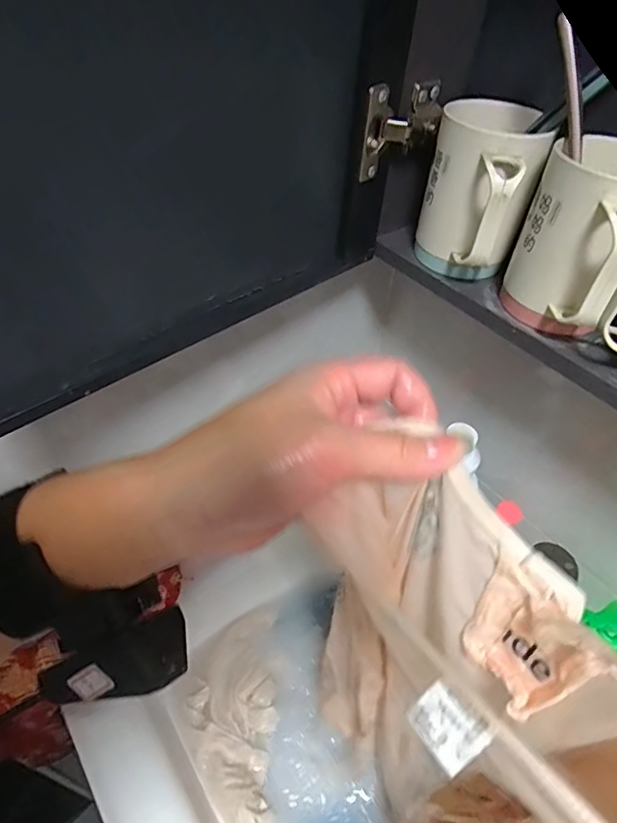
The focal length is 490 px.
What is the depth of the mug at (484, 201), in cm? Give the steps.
Edges: (503, 100), (462, 280)
Actual size ≈ 13.7 cm
Size in pixels = √((503 - 462)² + (280 - 100)²) = 185 px
Depth = focal length · actual size / size in pixels = 490 · 13.7 / 185 = 36.3 cm
